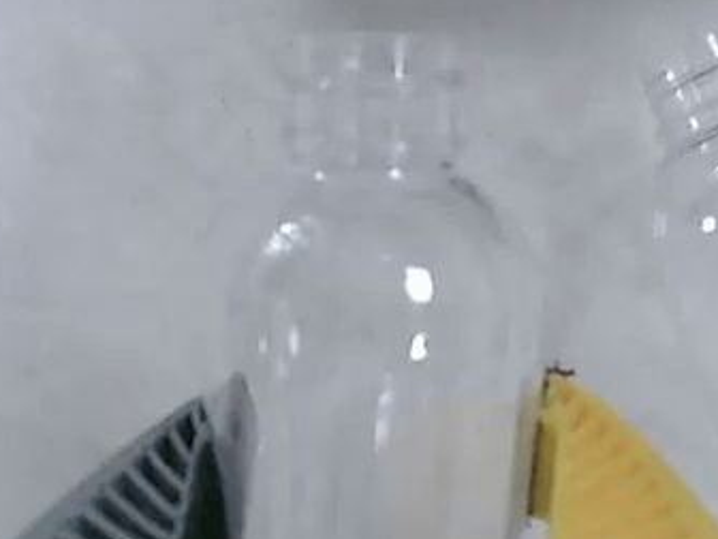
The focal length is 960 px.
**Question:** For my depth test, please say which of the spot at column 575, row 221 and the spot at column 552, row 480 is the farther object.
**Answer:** spot at column 575, row 221

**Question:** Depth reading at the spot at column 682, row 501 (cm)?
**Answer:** 11.7

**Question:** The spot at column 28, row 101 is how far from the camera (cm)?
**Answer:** 17.8

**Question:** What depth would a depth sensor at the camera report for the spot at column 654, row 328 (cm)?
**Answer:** 17.3

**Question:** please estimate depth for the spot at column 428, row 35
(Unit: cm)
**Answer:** 18.0

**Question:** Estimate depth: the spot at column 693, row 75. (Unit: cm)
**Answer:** 17.9

